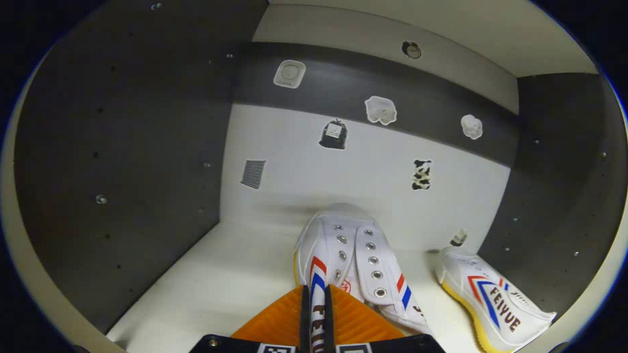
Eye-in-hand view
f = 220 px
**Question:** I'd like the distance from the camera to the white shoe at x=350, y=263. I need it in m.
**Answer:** Approximately 0.16 m.

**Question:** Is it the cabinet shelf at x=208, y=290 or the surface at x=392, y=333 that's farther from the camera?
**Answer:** The farther one is the cabinet shelf at x=208, y=290.

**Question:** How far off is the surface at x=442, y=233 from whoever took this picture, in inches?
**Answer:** I'd estimate 13 in.

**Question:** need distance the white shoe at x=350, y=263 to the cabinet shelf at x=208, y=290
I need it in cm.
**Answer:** That's roughly 14 cm.

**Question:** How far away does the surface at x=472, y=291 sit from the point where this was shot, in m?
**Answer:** Roughly 0.15 m.

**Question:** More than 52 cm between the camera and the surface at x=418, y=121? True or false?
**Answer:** False

